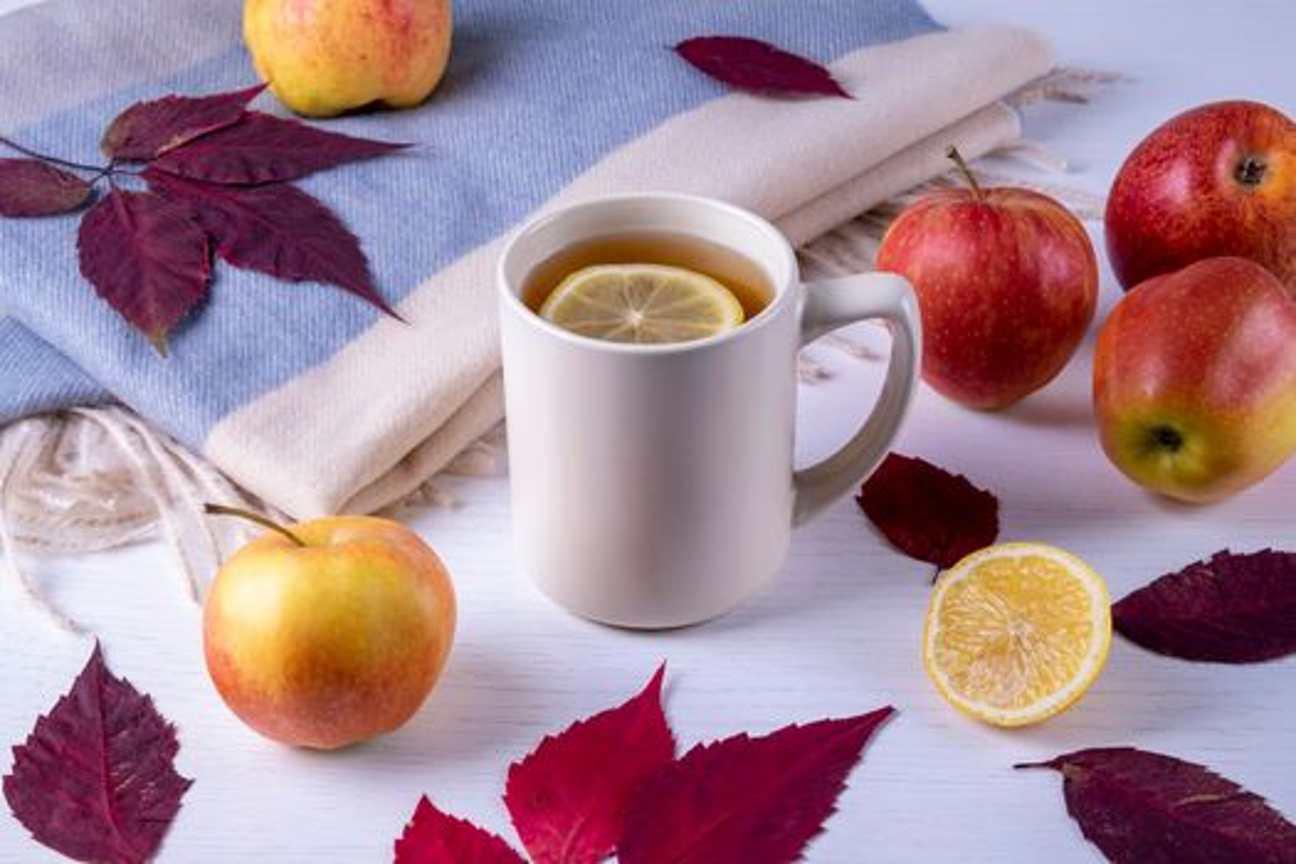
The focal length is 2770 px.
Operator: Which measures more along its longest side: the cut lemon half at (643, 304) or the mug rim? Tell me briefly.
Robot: The mug rim is bigger in reality.
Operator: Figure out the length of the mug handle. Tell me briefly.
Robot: 73 mm or so.
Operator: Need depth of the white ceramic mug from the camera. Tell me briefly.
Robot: The depth is 755 mm.
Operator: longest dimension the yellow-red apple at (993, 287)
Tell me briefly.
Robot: Around 80 mm long.
